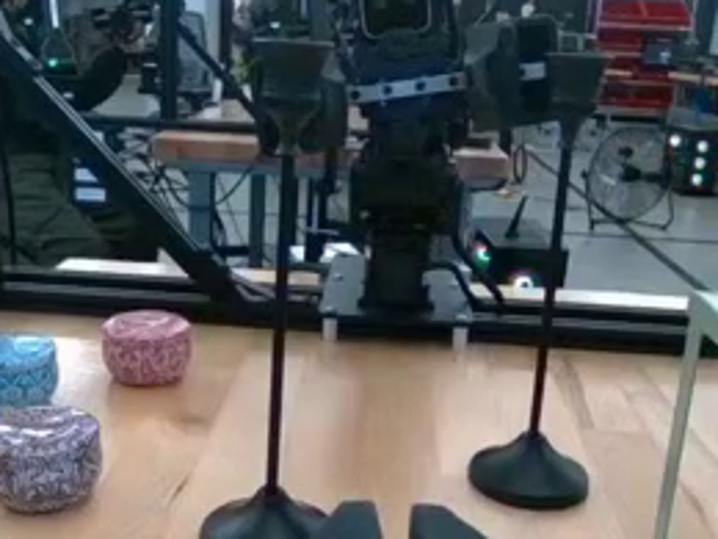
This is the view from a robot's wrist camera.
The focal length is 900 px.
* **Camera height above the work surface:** 9.9 inches.
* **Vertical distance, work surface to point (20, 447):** 1.5 inches.
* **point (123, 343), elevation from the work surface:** 1.1 inches.
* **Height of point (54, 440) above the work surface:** 1.6 inches.
